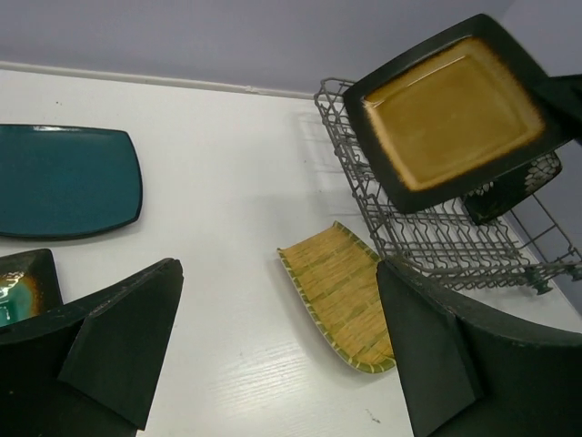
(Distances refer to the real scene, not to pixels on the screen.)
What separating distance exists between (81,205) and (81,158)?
78 millimetres

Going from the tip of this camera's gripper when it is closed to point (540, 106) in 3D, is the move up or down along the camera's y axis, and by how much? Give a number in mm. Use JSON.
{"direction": "up", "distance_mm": 129}

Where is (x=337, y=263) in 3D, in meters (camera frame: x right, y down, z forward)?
(0.065, 0.059, 0.527)

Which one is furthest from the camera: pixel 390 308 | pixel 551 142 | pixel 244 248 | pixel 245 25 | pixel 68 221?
pixel 245 25

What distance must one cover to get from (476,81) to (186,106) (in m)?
0.470

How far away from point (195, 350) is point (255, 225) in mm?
202

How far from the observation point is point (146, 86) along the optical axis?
631 mm

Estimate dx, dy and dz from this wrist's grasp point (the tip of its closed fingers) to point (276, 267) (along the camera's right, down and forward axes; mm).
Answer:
(-18, 45, 354)

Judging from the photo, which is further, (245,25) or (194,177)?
(245,25)

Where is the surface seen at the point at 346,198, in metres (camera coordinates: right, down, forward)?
(0.094, -0.045, 0.643)

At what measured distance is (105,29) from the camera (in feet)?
1.910

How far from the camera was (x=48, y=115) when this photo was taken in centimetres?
51.7

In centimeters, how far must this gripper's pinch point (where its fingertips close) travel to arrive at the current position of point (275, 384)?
30.9

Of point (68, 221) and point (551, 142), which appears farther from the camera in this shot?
point (68, 221)

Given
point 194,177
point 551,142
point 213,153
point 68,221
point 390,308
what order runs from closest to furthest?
point 390,308 → point 551,142 → point 68,221 → point 194,177 → point 213,153

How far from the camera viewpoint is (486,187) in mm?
716

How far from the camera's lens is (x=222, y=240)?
0.495 m

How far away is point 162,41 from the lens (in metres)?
0.629

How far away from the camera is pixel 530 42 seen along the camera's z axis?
776 millimetres

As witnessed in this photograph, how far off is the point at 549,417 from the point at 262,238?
47.5 cm

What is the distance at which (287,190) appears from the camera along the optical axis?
60.1 centimetres

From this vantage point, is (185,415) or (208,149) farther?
(208,149)

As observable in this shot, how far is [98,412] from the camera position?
8.7cm

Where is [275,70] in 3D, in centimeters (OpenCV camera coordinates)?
(-4.0, -32.6, 75.5)

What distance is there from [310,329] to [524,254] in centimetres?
53.4

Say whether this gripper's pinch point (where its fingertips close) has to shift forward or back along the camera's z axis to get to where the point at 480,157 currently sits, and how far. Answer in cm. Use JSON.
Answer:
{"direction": "forward", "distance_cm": 20.3}

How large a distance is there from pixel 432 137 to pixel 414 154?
26 mm
